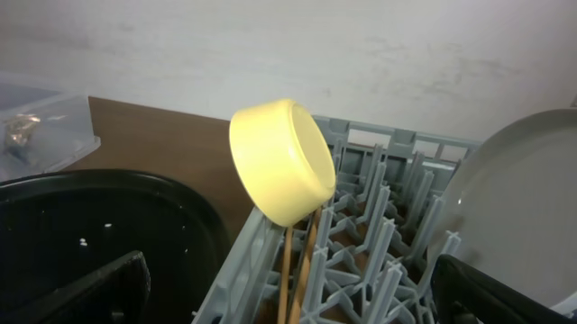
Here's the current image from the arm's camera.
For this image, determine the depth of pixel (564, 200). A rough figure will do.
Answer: 22 centimeters.
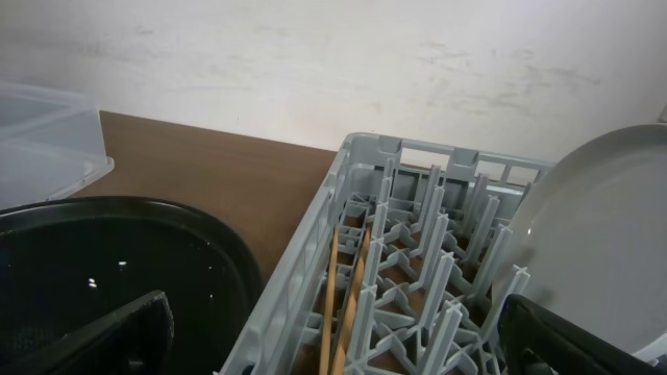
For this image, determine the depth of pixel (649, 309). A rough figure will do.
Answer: 20 centimeters.
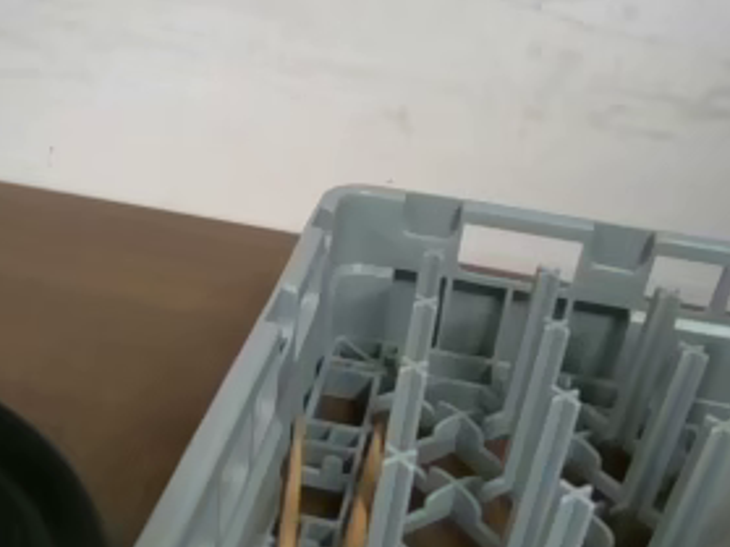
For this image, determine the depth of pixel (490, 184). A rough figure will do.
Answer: 62 centimeters.
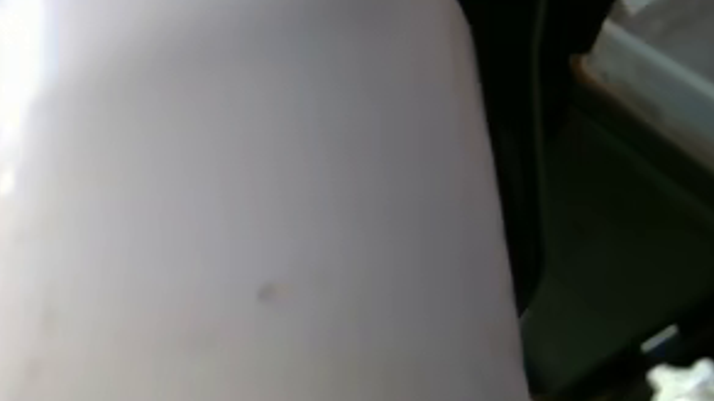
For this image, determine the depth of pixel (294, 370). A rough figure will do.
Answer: 7 centimeters.
